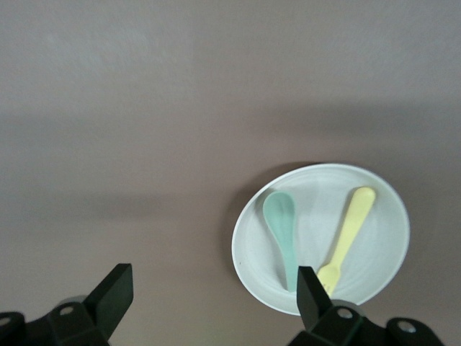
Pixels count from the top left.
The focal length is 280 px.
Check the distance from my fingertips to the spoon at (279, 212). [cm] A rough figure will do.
16 centimetres
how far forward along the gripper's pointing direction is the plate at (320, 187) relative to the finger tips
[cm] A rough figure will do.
15 centimetres
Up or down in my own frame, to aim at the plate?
up
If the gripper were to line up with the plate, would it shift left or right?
right
